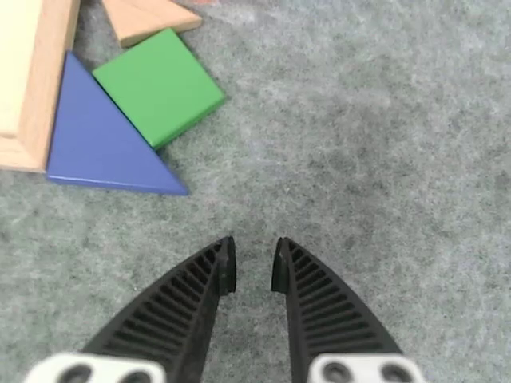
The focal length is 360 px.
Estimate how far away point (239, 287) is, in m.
0.14
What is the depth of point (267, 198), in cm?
15.1
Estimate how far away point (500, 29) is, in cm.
19.4
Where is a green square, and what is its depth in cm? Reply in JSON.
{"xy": [157, 84], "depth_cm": 13.7}
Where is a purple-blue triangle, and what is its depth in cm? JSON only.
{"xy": [100, 143], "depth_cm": 12.8}
